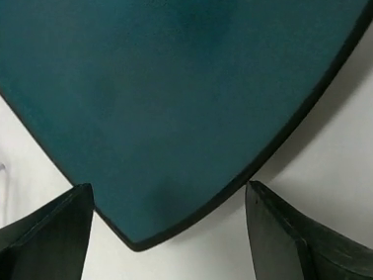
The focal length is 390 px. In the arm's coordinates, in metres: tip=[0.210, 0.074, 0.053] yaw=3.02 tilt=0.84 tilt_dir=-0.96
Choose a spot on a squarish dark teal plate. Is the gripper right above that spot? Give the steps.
Squarish dark teal plate: at (180, 29)
Where the gripper would land: (200, 174)
Offset right in the image ≈ -0.007 m
Offset up in the image ≈ 0.060 m
Image right, in the arm's axes = (cos(yaw), sin(yaw)) = (cos(3.02), sin(3.02)) = (-0.993, 0.121)
Image up, in the arm's axes = (-sin(yaw), cos(yaw)) = (-0.121, -0.993)
Move = offset right × image right + offset up × image up = -0.007 × (-0.993, 0.121) + 0.060 × (-0.121, -0.993) = (0.000, -0.060) m
New position = tip + move = (0.210, 0.074) + (0.000, -0.060) = (0.210, 0.014) m
Length of the move = √(0.000² + (-0.060)²) = 0.060 m
Lined up (within 0.02 m)? 0.060 ≥ 0.02, so no
